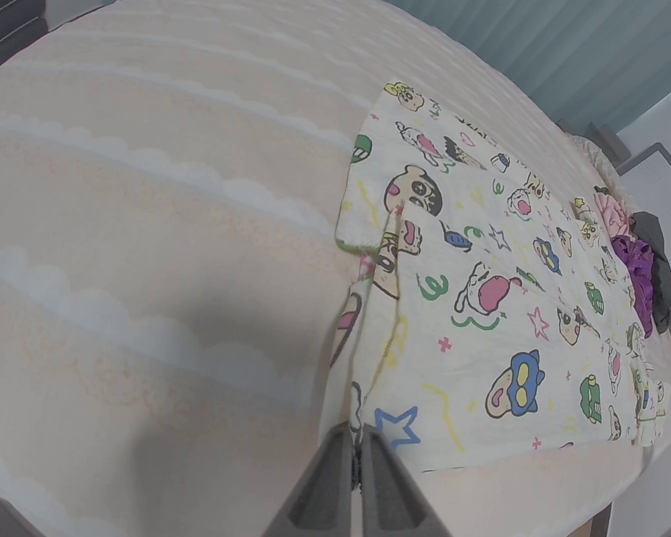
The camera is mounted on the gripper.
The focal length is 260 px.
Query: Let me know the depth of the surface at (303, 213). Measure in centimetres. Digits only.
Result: 12.9
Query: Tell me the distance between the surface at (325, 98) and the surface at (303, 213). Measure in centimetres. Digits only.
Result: 12.8
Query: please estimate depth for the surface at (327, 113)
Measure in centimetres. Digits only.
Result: 18.3
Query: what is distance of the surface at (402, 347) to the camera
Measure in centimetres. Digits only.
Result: 10.0
